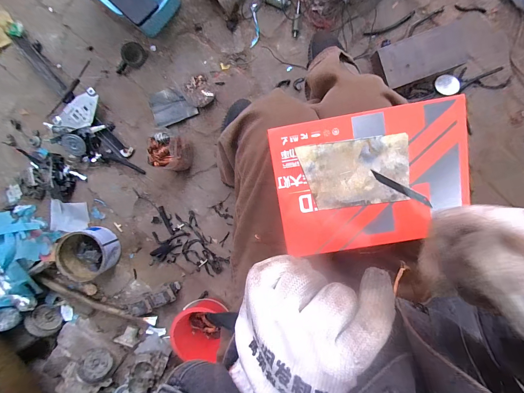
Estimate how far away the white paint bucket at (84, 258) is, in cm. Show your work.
Edges: (54, 253), (121, 253)
Actual size ≈ 21.1 cm
Size in pixels = 121 - 54 = 67 px
Focal length ≈ 260 px
Distance = focal length · actual size / size in pixels = 260 · 21.1 / 67 = 81.9 cm
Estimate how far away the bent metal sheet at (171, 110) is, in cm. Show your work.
Edges: (155, 123), (196, 107)
Actual size ≈ 13.6 cm
Size in pixels = √((196 - 155)² + (123 - 107)²) = 44 px
Distance = focal length · actual size / size in pixels = 260 · 13.6 / 44 = 80.4 cm
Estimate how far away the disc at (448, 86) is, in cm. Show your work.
Edges: (434, 85), (460, 85)
Actual size ≈ 7.6 cm
Size in pixels = 460 - 434 = 26 px
Distance = focal length · actual size / size in pixels = 260 · 7.6 / 26 = 76.0 cm
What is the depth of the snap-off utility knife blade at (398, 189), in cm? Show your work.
Edges: (372, 173), (431, 204)
Actual size ≈ 7.4 cm
Size in pixels = √((431 - 372)² + (204 - 173)²) = 67 px
Distance = focal length · actual size / size in pixels = 260 · 7.4 / 67 = 28.7 cm
